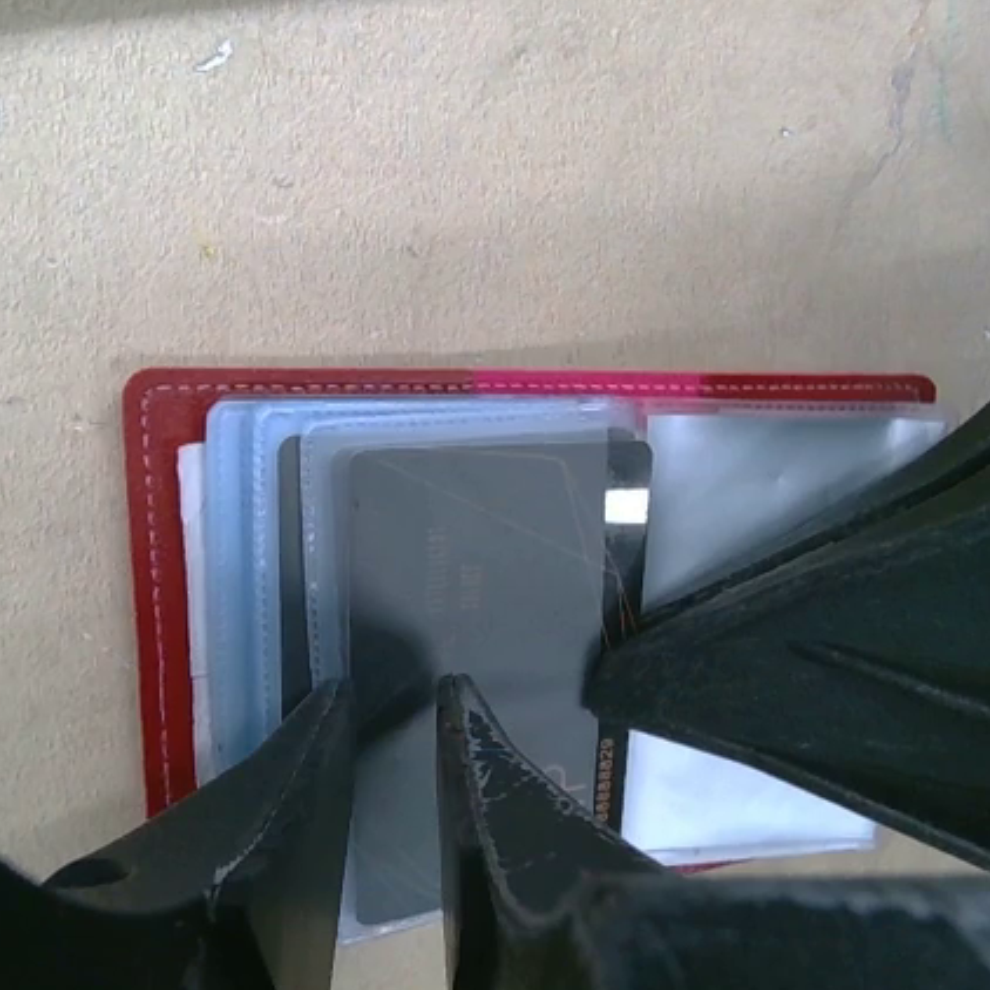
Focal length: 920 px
From the camera's view, which side of the gripper is the black card seen at column 627, row 470 not on, right or left?
Left.
If the image were flipped horizontally, which would be further left, the grey card seen at column 468, row 557 or the black card seen at column 627, row 470?
The black card.
